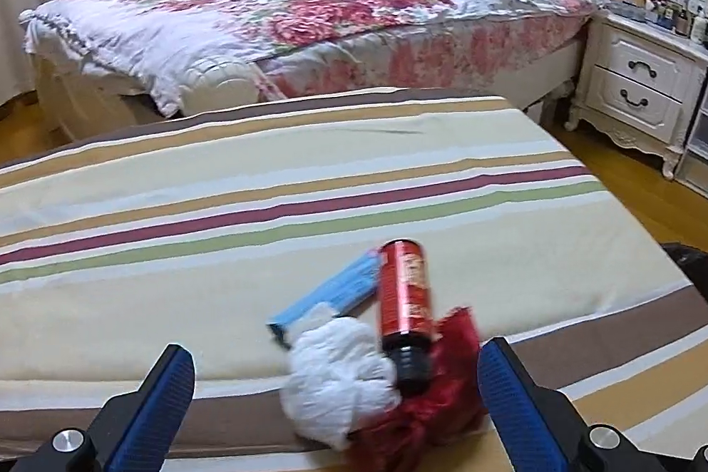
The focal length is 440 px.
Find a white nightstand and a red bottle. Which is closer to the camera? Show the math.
White nightstand: pixel (643, 78), depth ≈ 130.4 cm
Red bottle: pixel (406, 296), depth ≈ 18.1 cm
Comparison: 18.1 < 130.4
Closer to the camera: red bottle
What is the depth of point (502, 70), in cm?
101.7
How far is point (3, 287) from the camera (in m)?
0.215
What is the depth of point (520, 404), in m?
0.085
